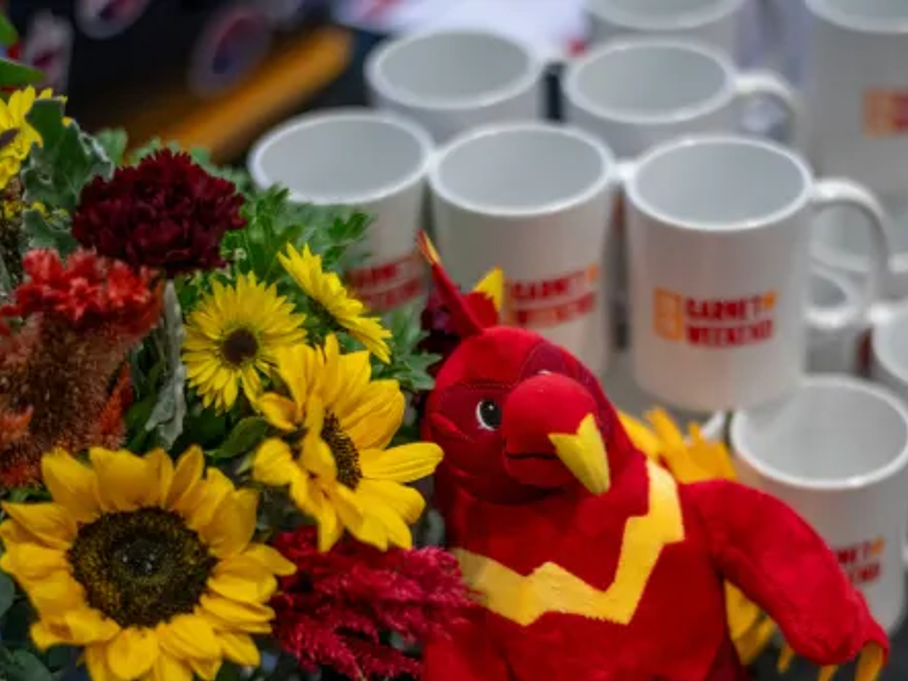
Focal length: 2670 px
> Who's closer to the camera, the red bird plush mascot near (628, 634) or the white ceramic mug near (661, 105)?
The red bird plush mascot.
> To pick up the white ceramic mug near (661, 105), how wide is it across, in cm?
8 cm.
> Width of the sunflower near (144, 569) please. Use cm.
11 cm.
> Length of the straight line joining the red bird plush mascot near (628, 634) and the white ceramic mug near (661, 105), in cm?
42 cm.
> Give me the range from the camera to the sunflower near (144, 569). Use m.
1.03 m.
